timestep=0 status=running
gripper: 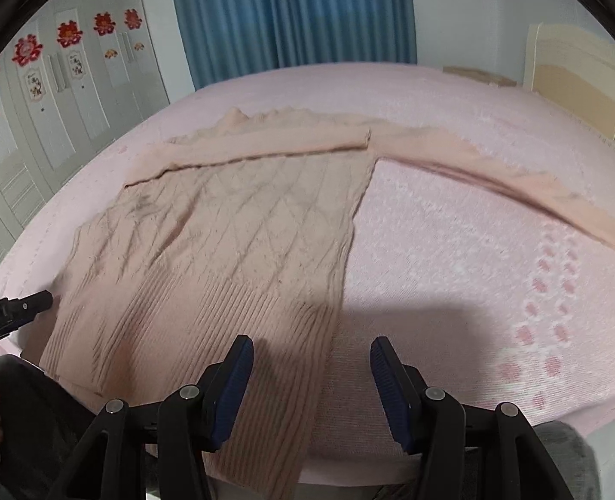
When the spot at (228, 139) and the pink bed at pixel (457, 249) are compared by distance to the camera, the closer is the pink bed at pixel (457, 249).
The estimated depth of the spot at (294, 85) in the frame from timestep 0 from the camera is 72cm.
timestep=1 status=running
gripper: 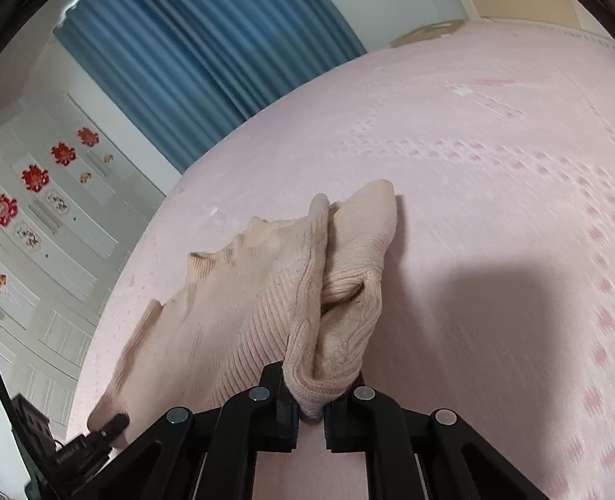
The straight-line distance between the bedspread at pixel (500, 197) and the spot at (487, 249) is 6cm.
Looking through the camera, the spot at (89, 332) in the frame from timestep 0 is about 14cm away.
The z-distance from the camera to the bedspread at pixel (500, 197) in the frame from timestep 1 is 18cm.
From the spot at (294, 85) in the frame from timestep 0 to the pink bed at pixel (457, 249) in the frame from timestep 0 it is 77cm.
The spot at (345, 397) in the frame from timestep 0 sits 11cm from the camera.
